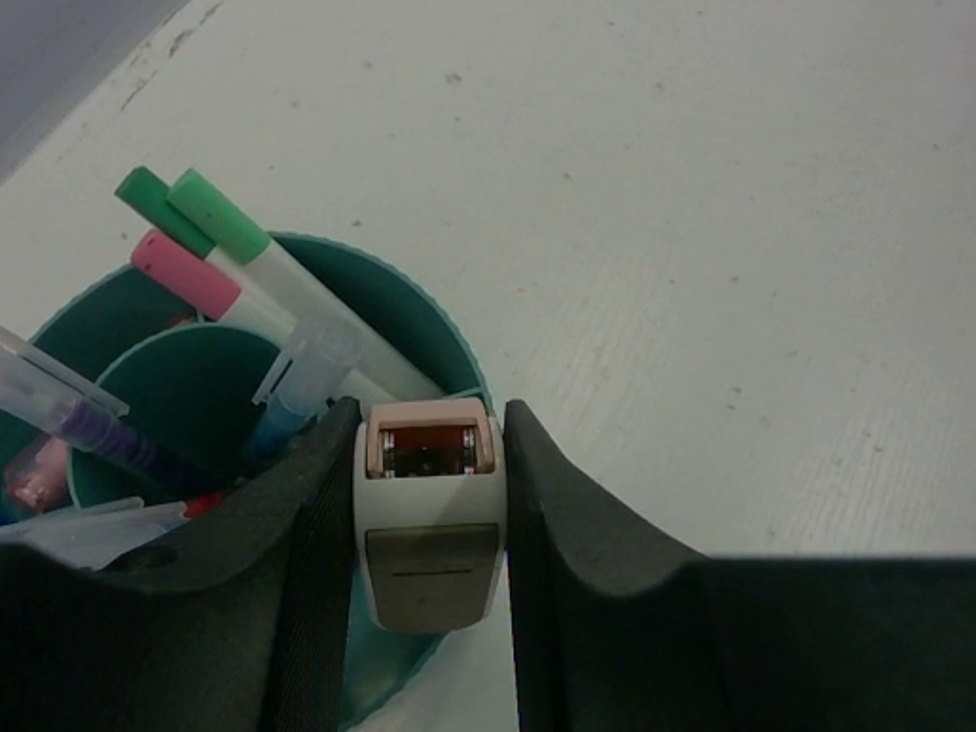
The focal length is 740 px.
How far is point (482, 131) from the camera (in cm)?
36.7
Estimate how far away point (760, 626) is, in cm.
3.8
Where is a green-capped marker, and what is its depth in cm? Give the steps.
Location: (141, 188)
Opposite edges: (125, 177), (213, 246)
Apparent span = √((213 - 125)² + (246 - 177)²) = 112 px
Real span ≈ 3.0 cm
Distance from the camera = focal length × real span / apparent span = 740 × 3.0 / 112 = 19.8 cm
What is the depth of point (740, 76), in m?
0.38
